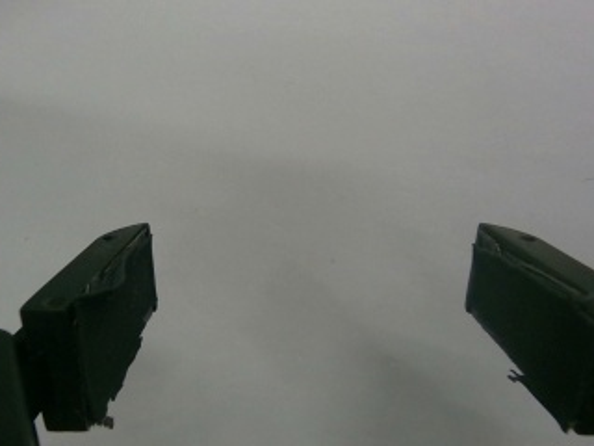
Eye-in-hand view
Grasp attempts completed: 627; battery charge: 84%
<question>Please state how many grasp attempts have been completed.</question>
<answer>A total of 627 grasp attempts have been completed.</answer>
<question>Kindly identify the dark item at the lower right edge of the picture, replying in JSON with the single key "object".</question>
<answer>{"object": "gripper finger"}</answer>
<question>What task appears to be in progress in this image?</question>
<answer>No clear task; nothing is being gripped.</answer>
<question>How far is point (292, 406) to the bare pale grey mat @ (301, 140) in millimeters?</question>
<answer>110 millimetres</answer>
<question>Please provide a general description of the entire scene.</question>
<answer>Two dark gripper fingers, with ragged edges, extend into the view from the lower left and lower right. Between and beyond them is a plain, pale grey surface with soft shadows and no distinct object resting on it.</answer>
